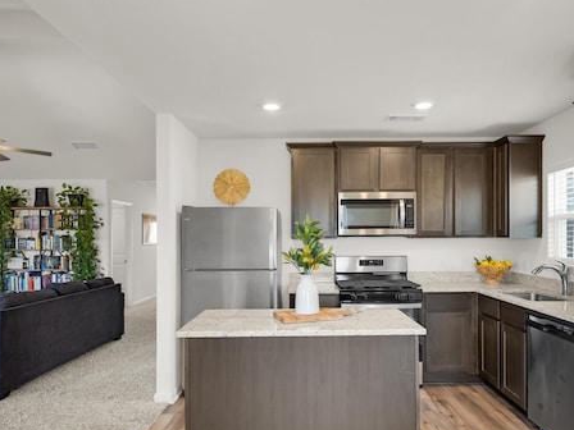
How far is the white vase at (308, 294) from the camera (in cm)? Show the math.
Edge pixels: (308, 273), (307, 314)
Physical span ~ 22.5 cm
Span in pixels = sqrt((308 - 307)**2 + (314 - 273)**2) = 41 px
Focal length ~ 440 px
Distance = focal length * physical span / span in pixels = 440 * 22.5 / 41 = 241.5 cm
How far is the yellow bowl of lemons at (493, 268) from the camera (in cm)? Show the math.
Edge pixels: (474, 266), (512, 266)
Physical span ~ 36.6 cm
Span in pixels = 512 - 474 = 38 px
Distance = focal length * physical span / span in pixels = 440 * 36.6 / 38 = 423.8 cm
